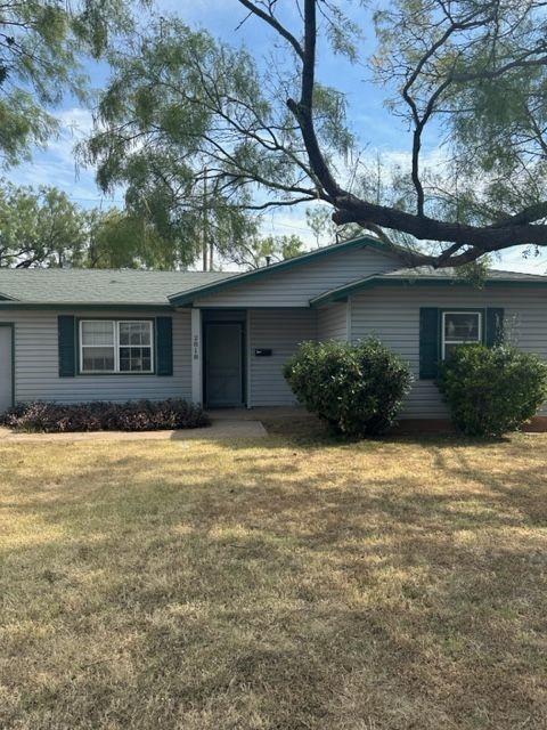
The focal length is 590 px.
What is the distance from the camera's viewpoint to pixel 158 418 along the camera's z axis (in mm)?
11539

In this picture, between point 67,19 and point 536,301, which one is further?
point 536,301

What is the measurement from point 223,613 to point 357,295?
8384 millimetres

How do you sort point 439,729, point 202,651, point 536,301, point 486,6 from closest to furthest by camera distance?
point 439,729 → point 202,651 → point 486,6 → point 536,301

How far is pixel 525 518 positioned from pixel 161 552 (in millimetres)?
3320

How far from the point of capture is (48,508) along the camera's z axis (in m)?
5.76

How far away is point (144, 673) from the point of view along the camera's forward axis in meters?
2.85

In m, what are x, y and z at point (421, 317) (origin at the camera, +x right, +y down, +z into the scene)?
(2.83, -0.91, 11.30)

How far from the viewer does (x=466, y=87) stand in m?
5.88

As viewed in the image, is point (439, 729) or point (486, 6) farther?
point (486, 6)

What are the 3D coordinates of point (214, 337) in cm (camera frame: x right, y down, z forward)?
(-148, -70, 1484)

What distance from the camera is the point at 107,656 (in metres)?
2.99

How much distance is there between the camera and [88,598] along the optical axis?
12.0ft

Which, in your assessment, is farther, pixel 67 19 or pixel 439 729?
pixel 67 19

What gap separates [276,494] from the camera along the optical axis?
20.7 ft

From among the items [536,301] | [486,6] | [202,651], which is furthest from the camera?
[536,301]

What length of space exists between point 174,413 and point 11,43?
6.72m

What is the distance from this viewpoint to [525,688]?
8.93 feet

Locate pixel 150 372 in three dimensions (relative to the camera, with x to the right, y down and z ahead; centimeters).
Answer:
(-283, 17, 1359)

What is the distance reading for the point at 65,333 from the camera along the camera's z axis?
43.0ft

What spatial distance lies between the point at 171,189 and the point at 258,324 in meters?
7.59

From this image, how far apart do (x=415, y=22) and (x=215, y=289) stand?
21.1 feet

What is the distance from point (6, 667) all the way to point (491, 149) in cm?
577
